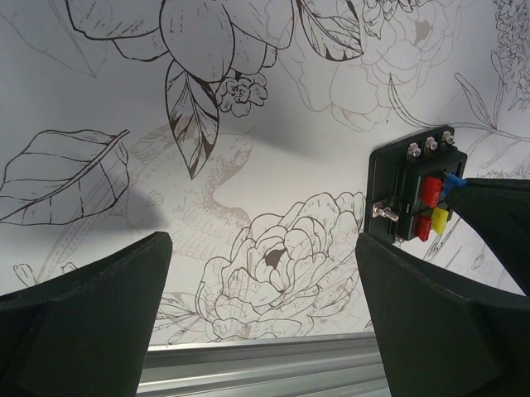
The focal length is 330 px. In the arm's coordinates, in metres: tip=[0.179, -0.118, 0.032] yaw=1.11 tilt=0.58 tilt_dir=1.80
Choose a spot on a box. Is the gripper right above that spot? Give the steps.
Box: at (397, 177)
Spot straight below the gripper: (228, 208)
Error right in the picture ≈ 0.115 m
Error up in the picture ≈ -0.003 m
Picture right, in the arm's axes = (cos(yaw), sin(yaw)) = (cos(1.11), sin(1.11)) = (0.445, 0.896)
Picture up, in the arm's axes = (-sin(yaw), cos(yaw)) = (-0.896, 0.445)
Move = error right * picture right + error up * picture up = 0.115 * (0.445, 0.896) + (-0.003) * (-0.896, 0.445) = (0.054, 0.102) m
New position = tip + move = (0.179, -0.118) + (0.054, 0.102) = (0.233, -0.016) m
Length of the move = sqrt(0.054^2 + 0.102^2) = 0.115 m
Lined up (within 0.02 m)? 0.115 >= 0.02, so no
